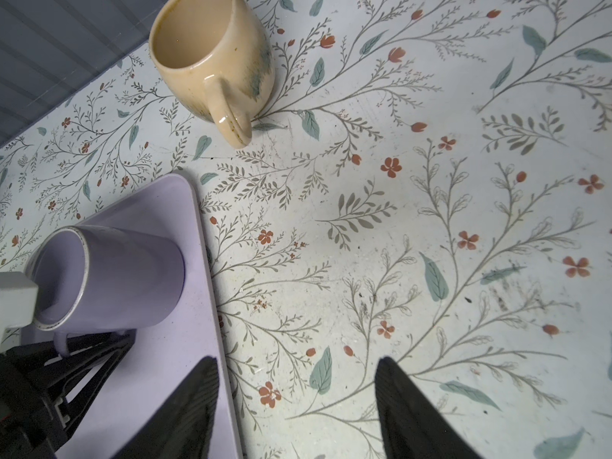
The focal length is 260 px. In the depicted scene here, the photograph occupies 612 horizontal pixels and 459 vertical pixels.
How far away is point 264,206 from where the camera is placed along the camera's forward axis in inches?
9.91

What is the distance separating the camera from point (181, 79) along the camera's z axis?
7.83 inches

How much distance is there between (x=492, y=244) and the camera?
191 mm

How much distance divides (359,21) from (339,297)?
10.05 inches

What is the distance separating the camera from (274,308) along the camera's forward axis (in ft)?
0.750

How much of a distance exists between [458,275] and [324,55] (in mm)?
232

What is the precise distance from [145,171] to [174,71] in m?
0.157

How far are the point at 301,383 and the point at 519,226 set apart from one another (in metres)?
0.197

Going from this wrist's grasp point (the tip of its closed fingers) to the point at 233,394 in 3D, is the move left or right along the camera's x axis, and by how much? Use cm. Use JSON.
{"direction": "left", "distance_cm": 5.9}

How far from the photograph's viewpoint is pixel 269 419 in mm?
212

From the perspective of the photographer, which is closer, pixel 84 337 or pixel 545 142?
pixel 545 142

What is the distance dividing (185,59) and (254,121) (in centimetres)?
8.2

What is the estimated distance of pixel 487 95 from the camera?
0.690 feet

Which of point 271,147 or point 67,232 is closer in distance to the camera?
point 67,232

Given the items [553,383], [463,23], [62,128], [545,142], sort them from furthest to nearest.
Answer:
[62,128], [463,23], [545,142], [553,383]

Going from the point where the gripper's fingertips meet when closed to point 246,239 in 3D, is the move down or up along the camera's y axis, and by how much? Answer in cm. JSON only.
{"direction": "up", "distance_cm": 4.0}

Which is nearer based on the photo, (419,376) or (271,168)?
(419,376)

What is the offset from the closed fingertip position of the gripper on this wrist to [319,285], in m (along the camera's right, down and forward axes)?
(0.015, -0.004, 0.126)

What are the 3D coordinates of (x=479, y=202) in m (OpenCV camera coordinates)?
(0.130, -0.019, 0.198)

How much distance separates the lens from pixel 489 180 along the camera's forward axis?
0.199m

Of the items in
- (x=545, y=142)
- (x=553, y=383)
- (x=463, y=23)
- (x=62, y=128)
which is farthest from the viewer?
(x=62, y=128)

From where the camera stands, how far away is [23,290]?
16.4 centimetres

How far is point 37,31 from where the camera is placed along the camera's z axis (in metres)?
0.340

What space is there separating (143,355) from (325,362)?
7.35 inches

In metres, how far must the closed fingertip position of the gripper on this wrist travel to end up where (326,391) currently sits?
0.131

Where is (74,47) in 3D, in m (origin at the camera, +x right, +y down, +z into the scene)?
(-0.351, -0.259, 0.372)

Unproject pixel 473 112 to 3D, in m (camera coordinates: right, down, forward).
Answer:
(0.136, -0.089, 0.211)
